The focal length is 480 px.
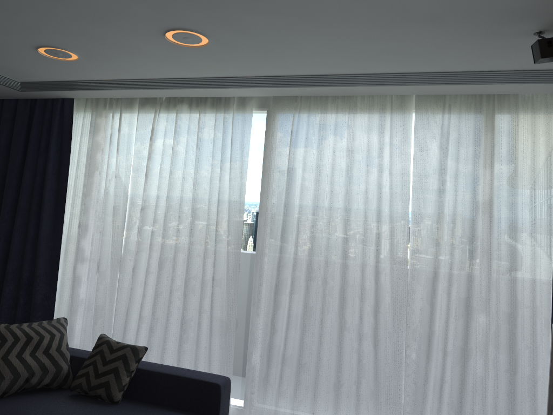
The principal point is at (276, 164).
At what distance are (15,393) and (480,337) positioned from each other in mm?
3106

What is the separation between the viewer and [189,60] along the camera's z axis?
3.11 meters

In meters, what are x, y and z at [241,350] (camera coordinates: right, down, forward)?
(-0.28, 1.49, 3.82)

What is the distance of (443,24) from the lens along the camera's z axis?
2.29 metres

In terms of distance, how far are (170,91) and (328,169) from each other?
4.70 feet

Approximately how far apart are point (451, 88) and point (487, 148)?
1.65 ft

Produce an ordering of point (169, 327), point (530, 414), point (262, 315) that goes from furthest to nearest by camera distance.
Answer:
point (169, 327), point (262, 315), point (530, 414)

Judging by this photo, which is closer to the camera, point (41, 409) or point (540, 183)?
point (41, 409)

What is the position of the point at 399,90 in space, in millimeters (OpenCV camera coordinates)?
(878, -532, 3411)

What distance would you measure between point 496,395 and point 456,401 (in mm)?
259

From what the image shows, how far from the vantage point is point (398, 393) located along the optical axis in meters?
3.29

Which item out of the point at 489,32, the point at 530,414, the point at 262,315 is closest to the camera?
the point at 489,32

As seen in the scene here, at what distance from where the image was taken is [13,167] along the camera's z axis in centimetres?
450

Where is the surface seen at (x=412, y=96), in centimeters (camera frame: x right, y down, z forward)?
(102, -51, 357)

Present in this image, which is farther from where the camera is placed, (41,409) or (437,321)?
(437,321)

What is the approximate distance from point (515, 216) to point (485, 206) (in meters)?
0.20

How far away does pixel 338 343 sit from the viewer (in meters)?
3.42

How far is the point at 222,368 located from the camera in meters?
3.75

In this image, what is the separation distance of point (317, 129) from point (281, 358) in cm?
176

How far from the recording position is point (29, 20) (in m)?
2.63

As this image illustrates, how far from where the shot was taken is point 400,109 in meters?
3.56

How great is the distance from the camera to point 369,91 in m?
3.48

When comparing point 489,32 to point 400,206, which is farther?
point 400,206
